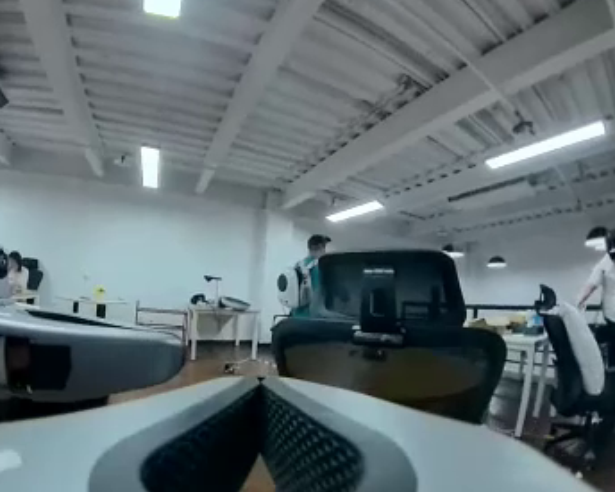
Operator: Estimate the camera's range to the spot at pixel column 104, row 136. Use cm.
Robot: Approximately 298.6 cm.
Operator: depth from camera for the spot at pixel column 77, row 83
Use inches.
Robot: It's about 73.3 in away.
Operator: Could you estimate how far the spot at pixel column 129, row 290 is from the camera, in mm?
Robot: It's roughly 3617 mm from the lens.
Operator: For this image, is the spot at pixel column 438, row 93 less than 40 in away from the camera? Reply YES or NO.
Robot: NO
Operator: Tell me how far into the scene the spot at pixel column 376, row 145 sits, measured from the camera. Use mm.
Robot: Somewhere near 3035 mm.
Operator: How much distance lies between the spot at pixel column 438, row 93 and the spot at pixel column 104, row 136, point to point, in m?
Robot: Around 4.149 m.
